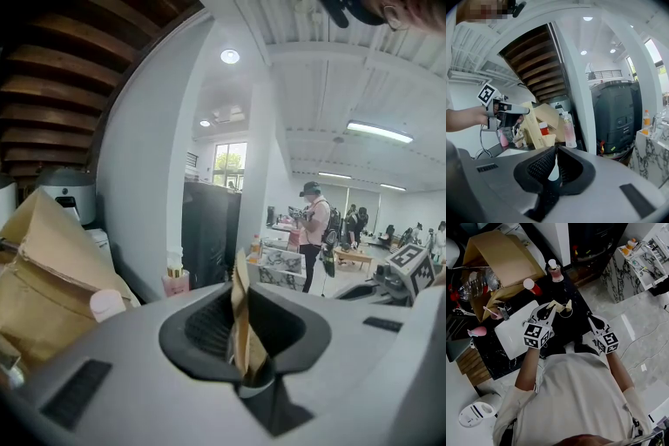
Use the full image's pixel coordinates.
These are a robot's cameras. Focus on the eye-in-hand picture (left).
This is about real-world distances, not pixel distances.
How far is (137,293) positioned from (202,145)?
657.5cm

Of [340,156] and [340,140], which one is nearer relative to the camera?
[340,140]

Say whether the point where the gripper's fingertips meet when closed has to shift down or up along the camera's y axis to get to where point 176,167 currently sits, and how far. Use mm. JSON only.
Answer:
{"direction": "up", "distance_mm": 311}

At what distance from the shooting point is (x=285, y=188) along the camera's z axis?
508.0 centimetres

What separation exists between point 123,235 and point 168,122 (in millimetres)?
879

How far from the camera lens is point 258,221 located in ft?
4.148

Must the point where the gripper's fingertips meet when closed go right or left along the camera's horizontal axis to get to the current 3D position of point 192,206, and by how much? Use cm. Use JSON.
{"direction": "left", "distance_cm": 22.4}

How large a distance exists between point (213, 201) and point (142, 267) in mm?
694

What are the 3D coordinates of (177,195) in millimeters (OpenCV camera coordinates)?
(-226, -133, 631)

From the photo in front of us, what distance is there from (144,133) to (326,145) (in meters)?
3.905

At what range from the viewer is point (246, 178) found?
127.3 centimetres

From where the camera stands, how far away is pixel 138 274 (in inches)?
35.58

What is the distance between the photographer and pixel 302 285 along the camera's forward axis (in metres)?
0.726

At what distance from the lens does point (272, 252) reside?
1.239 meters

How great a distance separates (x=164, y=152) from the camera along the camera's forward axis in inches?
22.67

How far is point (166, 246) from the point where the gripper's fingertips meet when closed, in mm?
615

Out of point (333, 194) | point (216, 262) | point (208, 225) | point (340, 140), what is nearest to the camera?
point (208, 225)

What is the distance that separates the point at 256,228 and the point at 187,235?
688 millimetres

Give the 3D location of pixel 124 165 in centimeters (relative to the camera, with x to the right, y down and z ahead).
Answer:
(-74.5, -42.4, 83.9)

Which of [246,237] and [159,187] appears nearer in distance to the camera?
[159,187]

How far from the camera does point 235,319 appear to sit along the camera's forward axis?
0.324 ft

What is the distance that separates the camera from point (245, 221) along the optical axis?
4.398 feet

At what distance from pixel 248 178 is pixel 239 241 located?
678 mm

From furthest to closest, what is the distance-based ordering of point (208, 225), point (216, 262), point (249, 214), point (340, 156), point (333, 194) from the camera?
point (333, 194) > point (340, 156) > point (249, 214) > point (216, 262) > point (208, 225)

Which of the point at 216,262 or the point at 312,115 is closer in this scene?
the point at 216,262

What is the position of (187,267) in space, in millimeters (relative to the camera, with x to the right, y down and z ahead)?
(-269, 328, 938)

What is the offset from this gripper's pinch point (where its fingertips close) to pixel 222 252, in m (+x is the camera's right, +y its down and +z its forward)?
(-0.031, 0.230, 1.142)
